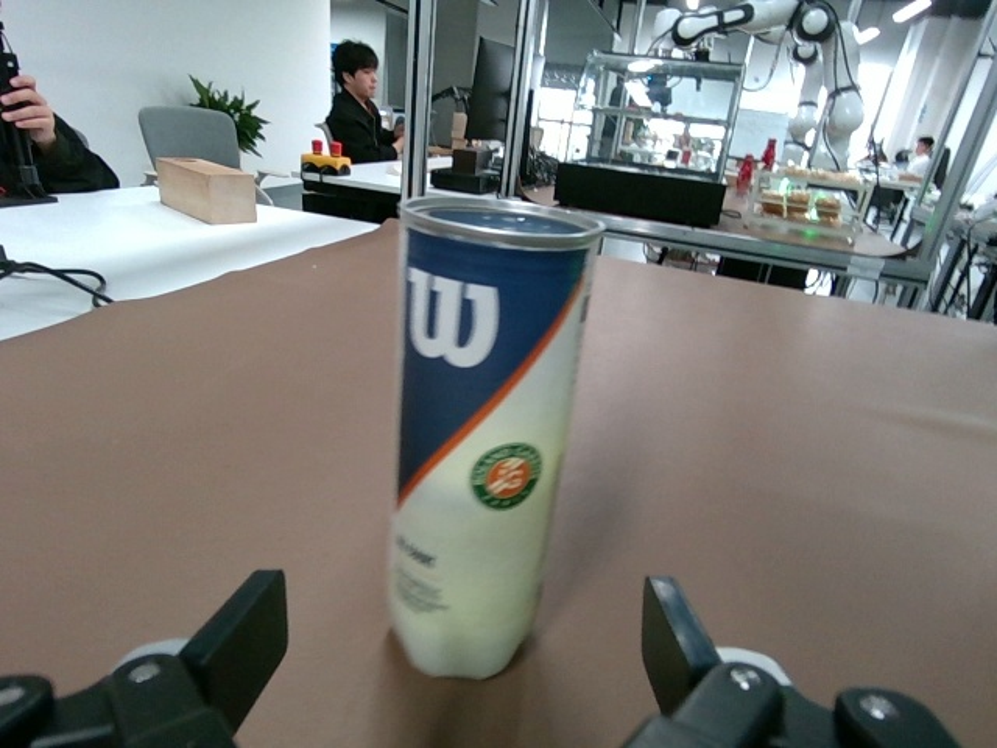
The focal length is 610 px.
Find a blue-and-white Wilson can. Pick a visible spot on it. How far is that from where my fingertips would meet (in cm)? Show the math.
Where the fingertips would meet: at (465, 609), depth: about 16.4 cm
Blue-and-white Wilson can: at (496, 268), depth: about 19.8 cm
Ahead = object depth - fingertip depth = 19.8 - 16.4 = 3.4 cm
Right of the fingertips: about 0.8 cm
Down from the fingertips: about -9.9 cm
Distance = sqrt(ahead^2 + right^2 + down^2) = sqrt(3.4^2 + 0.8^2 + (-9.9)^2) = 10.5 cm
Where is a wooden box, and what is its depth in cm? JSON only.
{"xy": [215, 194], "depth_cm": 114.0}
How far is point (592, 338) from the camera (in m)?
0.747
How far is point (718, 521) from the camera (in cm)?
42.1
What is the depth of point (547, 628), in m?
0.316
